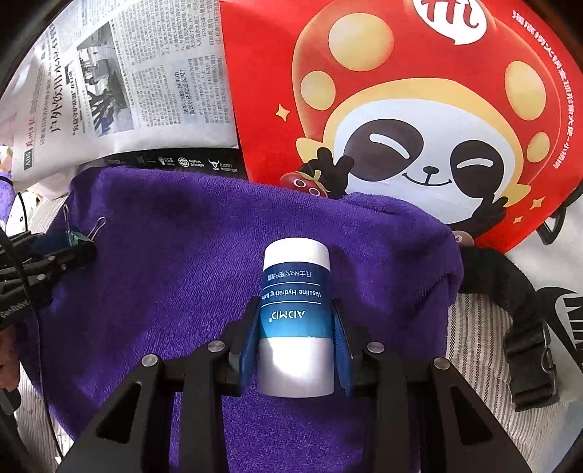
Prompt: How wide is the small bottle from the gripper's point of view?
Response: 3.2 cm

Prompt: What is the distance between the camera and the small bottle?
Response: 8.5 cm

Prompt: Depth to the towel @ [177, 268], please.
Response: 13.8 cm

